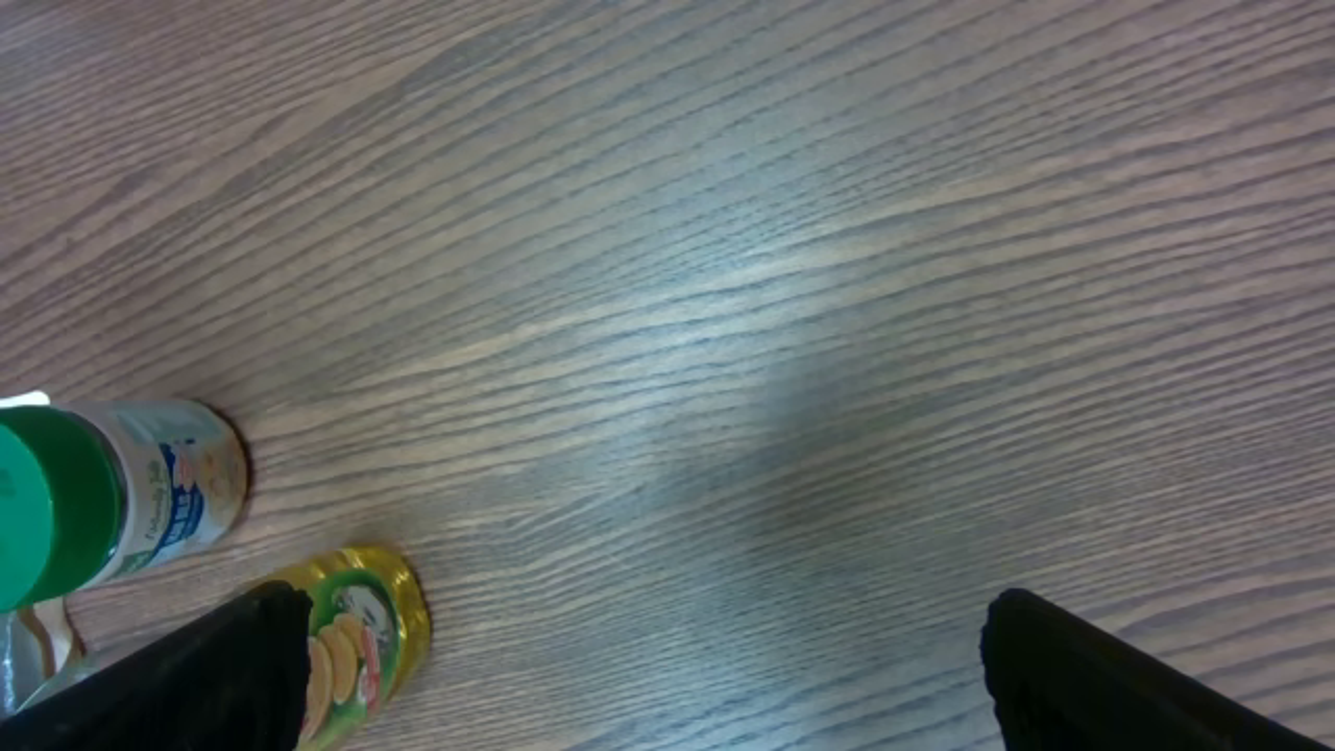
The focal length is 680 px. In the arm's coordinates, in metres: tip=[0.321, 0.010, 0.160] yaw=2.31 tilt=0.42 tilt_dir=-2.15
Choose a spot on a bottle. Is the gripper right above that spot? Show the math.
Bottle: pixel (122, 470)
Where the gripper would land: (712, 453)
Gap right in the picture ≈ -0.200 m
Gap up in the picture ≈ -0.002 m
Picture right, in the arm's axes = (cos(yaw), sin(yaw)) = (cos(2.31), sin(2.31)) = (-0.674, 0.739)
Picture up, in the arm's axes = (-sin(yaw), cos(yaw)) = (-0.739, -0.674)
Move = gap right * picture right + gap up * picture up = -0.200 * (-0.674, 0.739) + (-0.002) * (-0.739, -0.674) = (0.136, -0.146) m
Target = tip + move = (0.321, 0.010) + (0.136, -0.146) = (0.457, -0.136) m
Length of the move = sqrt(0.136^2 + (-0.146)^2) = 0.200 m
Lined up (within 0.02 m)? 0.200 >= 0.02, so no
